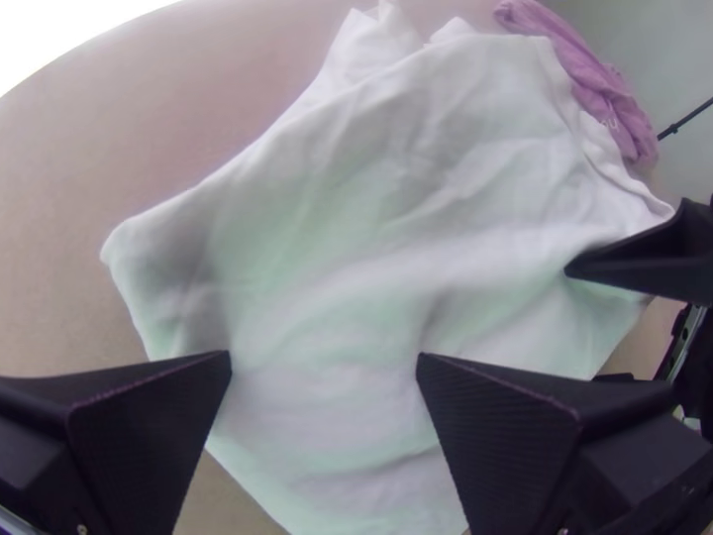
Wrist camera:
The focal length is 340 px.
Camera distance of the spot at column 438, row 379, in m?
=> 0.100 meters
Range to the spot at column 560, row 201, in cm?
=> 14.9 centimeters
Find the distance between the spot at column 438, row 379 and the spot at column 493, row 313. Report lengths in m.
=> 0.049 meters
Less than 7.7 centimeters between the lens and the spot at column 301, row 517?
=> No
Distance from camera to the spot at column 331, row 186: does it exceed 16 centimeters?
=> No
